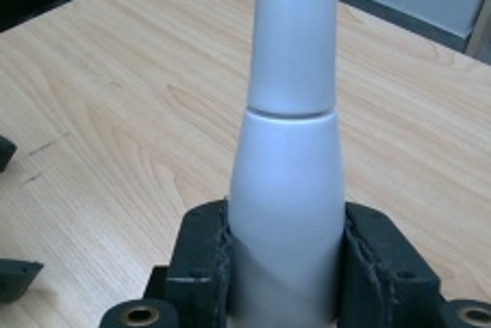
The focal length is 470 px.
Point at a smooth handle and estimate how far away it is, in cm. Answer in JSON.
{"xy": [285, 220], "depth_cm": 8.8}
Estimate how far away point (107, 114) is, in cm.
32.1
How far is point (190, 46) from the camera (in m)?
0.367
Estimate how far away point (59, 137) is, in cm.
30.7
